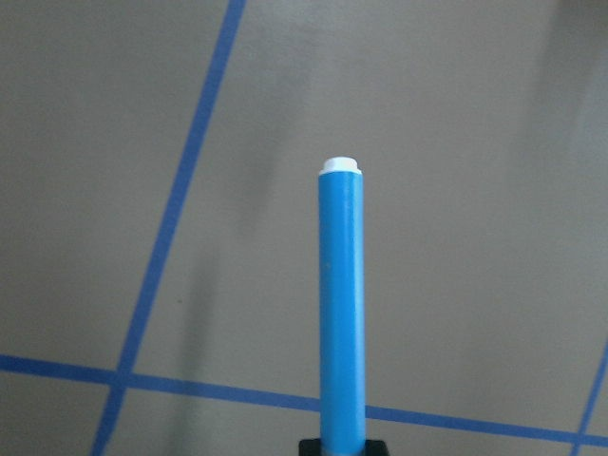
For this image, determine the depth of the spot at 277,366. The camera is 31.0 cm from the spot at 277,366.
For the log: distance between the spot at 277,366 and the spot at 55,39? About 24.8 cm apart.
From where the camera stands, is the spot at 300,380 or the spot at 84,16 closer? The spot at 84,16, I think.
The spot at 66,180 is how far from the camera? I'd estimate 26.0 cm.
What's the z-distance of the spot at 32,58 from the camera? About 24.9 cm.
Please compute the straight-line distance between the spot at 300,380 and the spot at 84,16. I get 27.2 cm.
